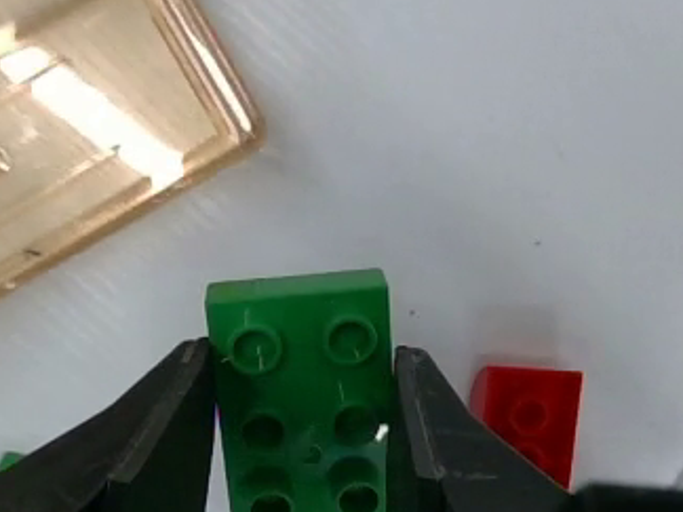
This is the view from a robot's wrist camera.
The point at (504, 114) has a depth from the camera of 0.282 m.
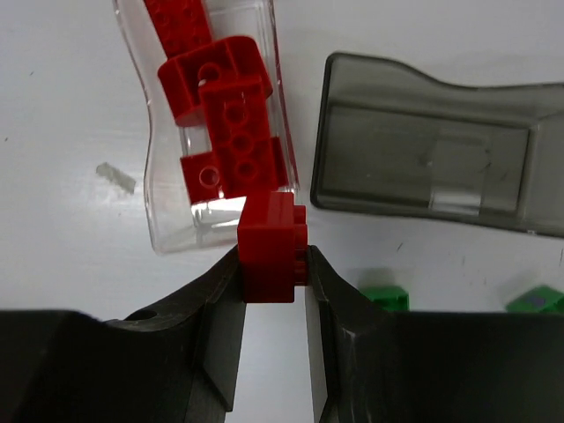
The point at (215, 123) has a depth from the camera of 0.185 m.
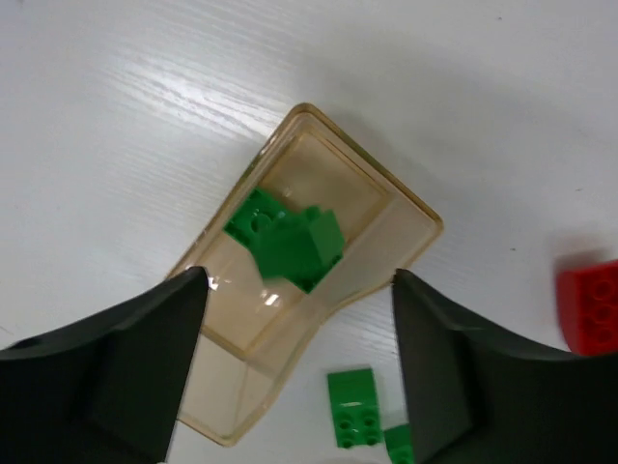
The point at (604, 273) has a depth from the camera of 0.212 m.
